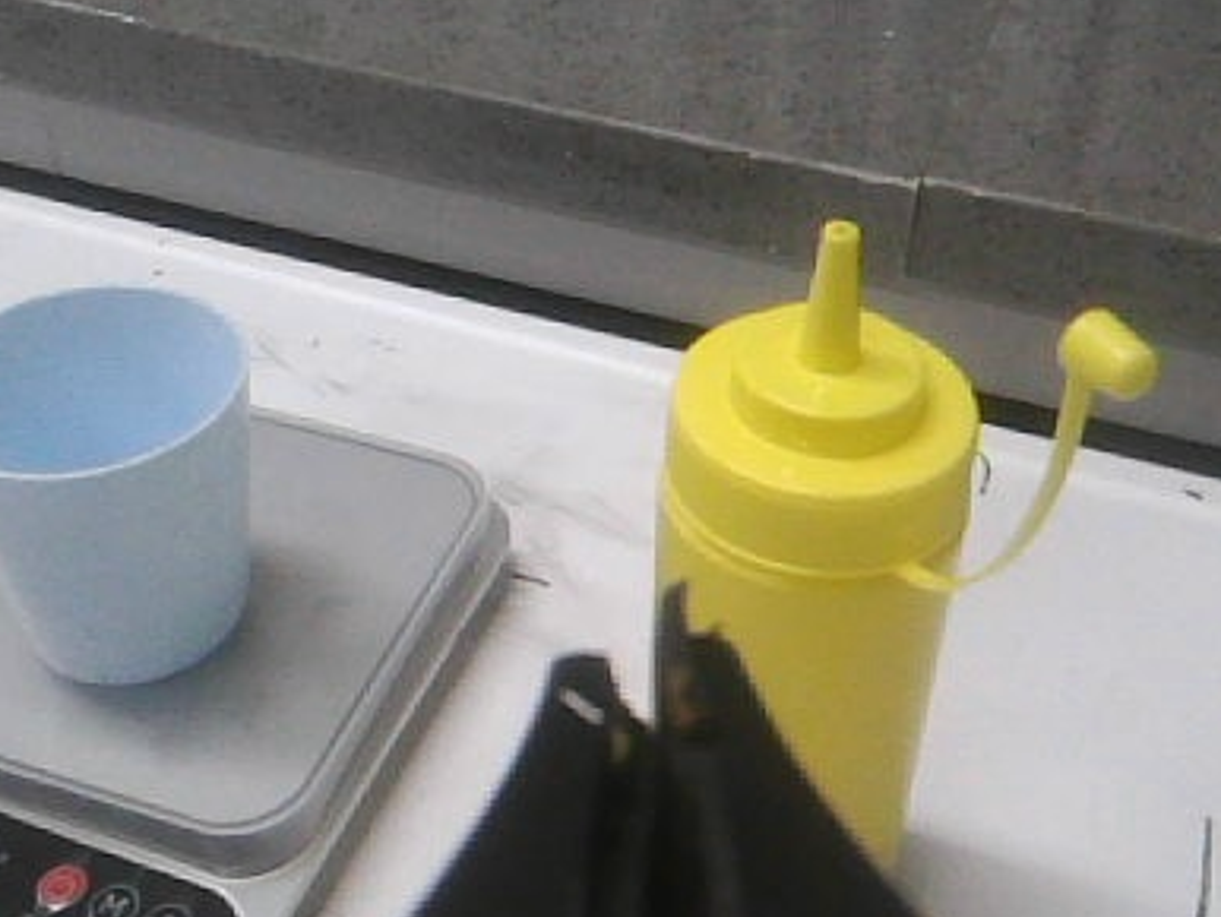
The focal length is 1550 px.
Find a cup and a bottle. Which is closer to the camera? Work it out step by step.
Cup: at (83, 418), depth ≈ 40.0 cm
Bottle: at (824, 441), depth ≈ 29.2 cm
Comparison: 29.2 < 40.0
Answer: bottle
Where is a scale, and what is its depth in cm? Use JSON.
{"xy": [36, 877], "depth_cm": 37.5}
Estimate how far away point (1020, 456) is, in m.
0.549
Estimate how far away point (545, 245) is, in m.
0.590
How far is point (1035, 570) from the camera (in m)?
0.504
